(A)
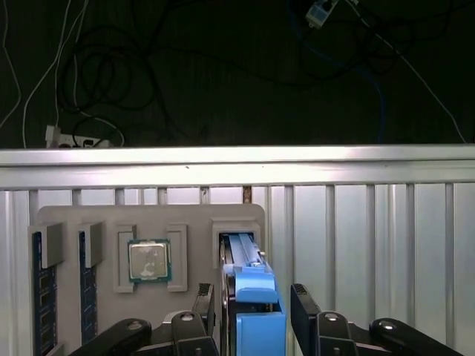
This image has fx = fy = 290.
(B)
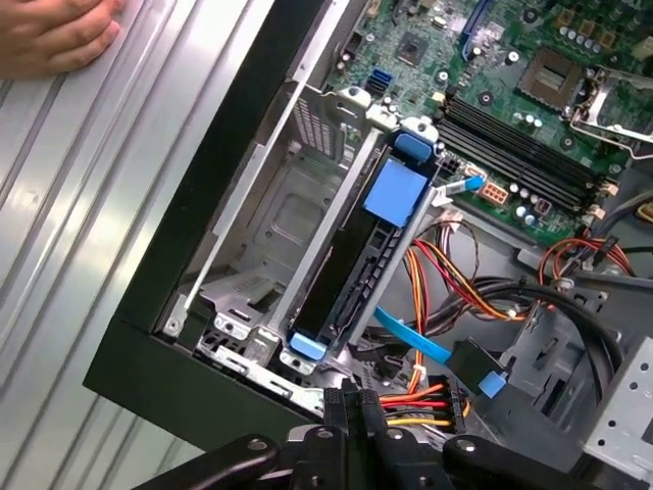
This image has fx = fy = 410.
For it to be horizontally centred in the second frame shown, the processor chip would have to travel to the left.
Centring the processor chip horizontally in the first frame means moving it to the right.
